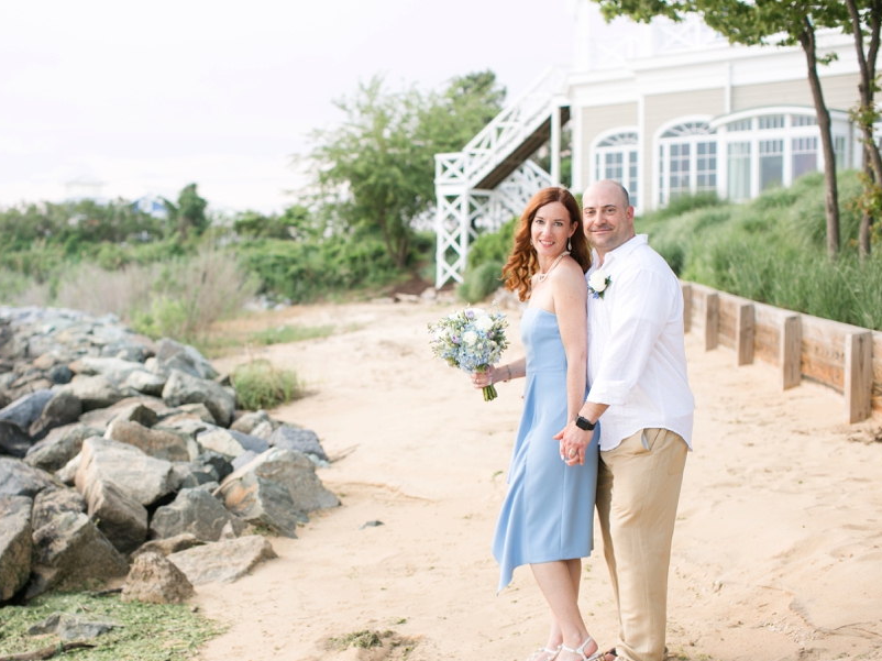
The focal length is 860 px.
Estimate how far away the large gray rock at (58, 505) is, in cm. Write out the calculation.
Edges: (31, 517), (83, 497)
Actual size: about 36.6 cm
Size in the image = sqrt((83 - 31)^2 + (517 - 497)^2) = 56 px
Depth = focal length * actual size / size in the image = 860 * 36.6 / 56 = 562.1 cm
